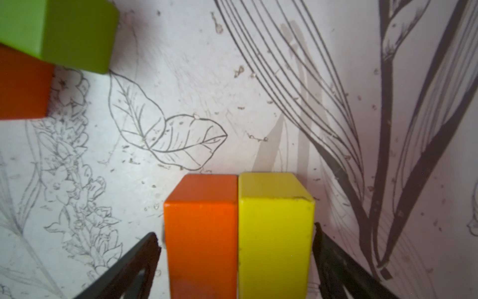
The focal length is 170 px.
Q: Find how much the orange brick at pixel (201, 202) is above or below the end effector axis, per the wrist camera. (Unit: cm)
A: Up 4.0cm.
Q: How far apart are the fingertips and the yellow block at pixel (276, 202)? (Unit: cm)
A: 4.6cm.
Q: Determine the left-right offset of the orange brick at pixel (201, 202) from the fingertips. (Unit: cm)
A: Left 1.4cm.
